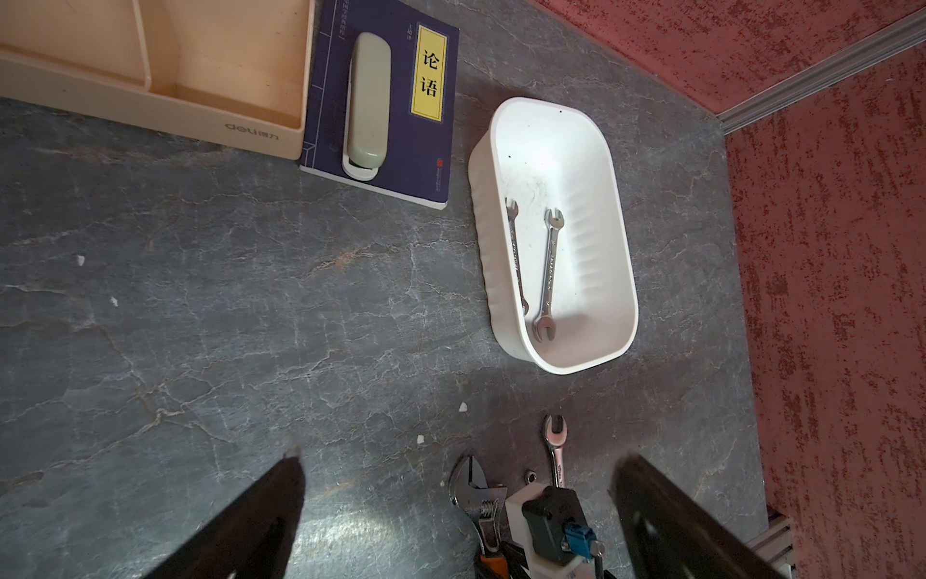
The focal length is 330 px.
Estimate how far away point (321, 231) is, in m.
0.271
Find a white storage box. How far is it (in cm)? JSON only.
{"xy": [541, 155], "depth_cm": 39.3}
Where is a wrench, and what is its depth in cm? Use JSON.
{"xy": [545, 326], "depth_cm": 36.3}
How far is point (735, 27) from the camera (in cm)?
50.6
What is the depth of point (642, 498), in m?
0.080
